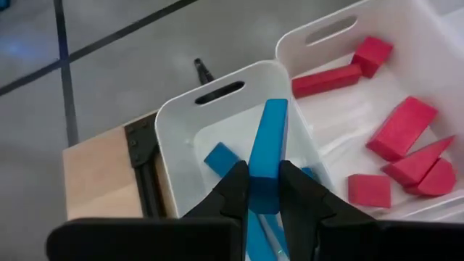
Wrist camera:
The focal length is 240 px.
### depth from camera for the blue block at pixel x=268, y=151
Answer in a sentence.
The image puts the blue block at pixel x=268, y=151 at a depth of 113 millimetres.

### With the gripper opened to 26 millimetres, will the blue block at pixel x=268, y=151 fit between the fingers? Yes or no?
Yes.

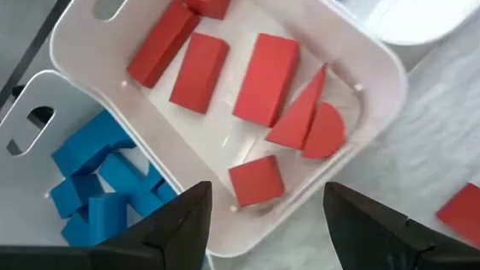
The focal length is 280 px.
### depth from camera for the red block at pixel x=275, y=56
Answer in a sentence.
The image puts the red block at pixel x=275, y=56 at a depth of 189 millimetres.

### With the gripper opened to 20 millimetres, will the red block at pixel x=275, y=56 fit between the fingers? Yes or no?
No.

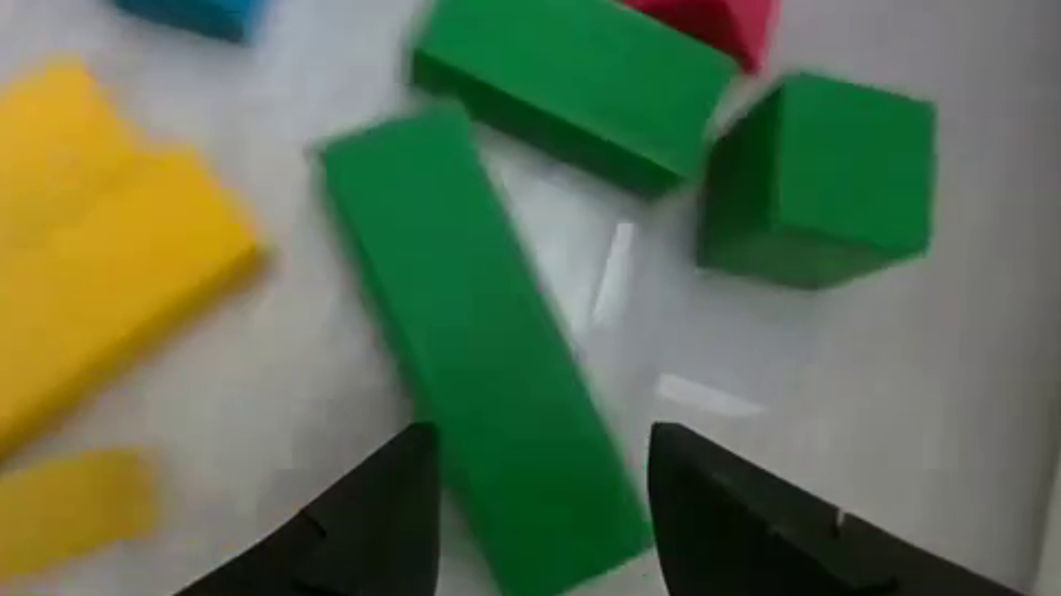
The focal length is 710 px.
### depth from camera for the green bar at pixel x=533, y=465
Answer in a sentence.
The image puts the green bar at pixel x=533, y=465 at a depth of 125 millimetres.

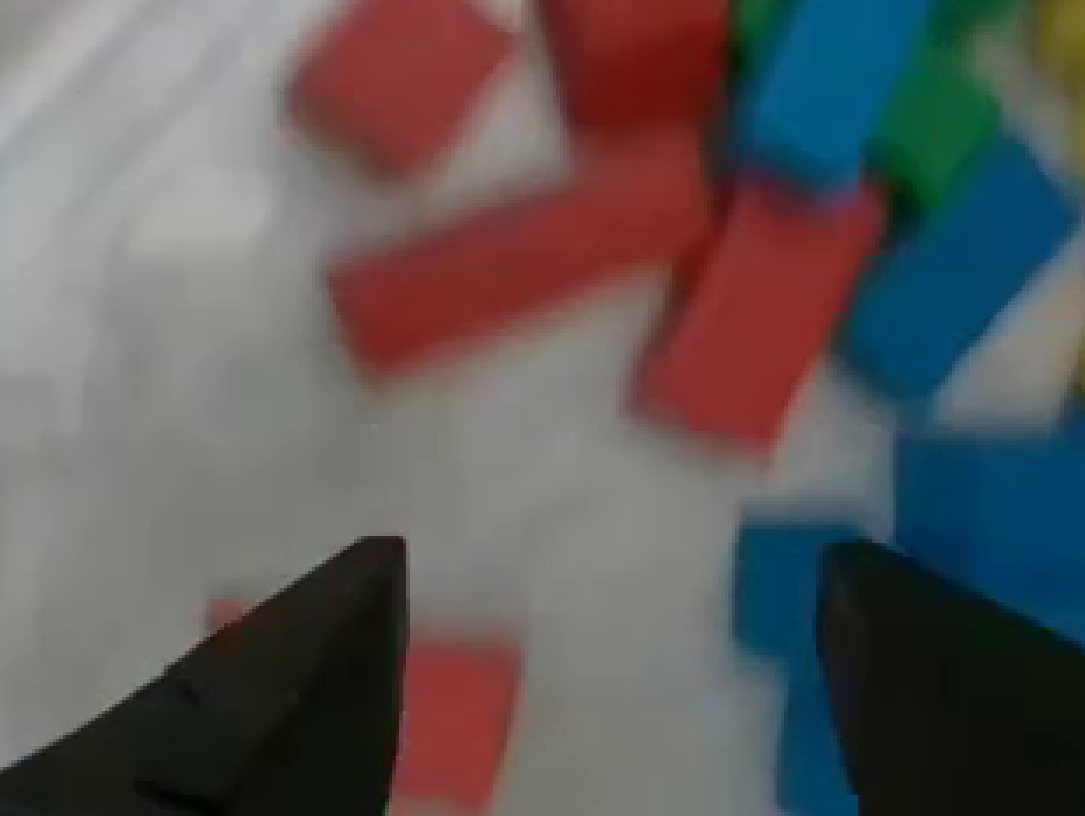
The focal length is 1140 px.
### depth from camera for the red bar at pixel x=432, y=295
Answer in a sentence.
The image puts the red bar at pixel x=432, y=295 at a depth of 209 millimetres.

